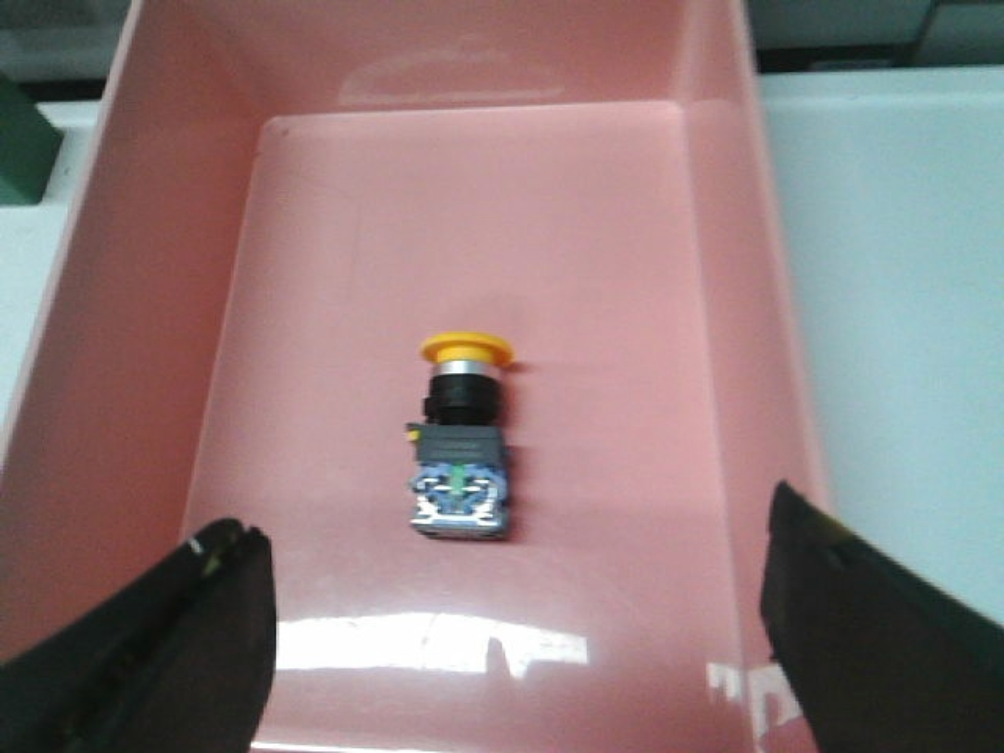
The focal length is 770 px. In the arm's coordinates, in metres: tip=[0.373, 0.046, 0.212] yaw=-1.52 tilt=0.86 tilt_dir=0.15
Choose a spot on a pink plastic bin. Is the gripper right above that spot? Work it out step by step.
Pink plastic bin: pixel (330, 184)
Spot straight below the gripper: (574, 691)
Offset right in the image ≈ -0.106 m
Offset up in the image ≈ 0.233 m
Image right, in the arm's axes = (cos(yaw), sin(yaw)) = (cos(-1.52), sin(-1.52)) = (0.051, -0.999)
Image up, in the arm's axes = (-sin(yaw), cos(yaw)) = (0.999, 0.051)
Move = offset right * image right + offset up * image up = -0.106 * (0.051, -0.999) + 0.233 * (0.999, 0.051) = (0.227, 0.118) m
New position = tip + move = (0.373, 0.046) + (0.227, 0.118) = (0.600, 0.164) m
Length of the move = sqrt(0.227^2 + 0.118^2) = 0.256 m
Lined up (within 0.02 m)? 0.256 >= 0.02, so no
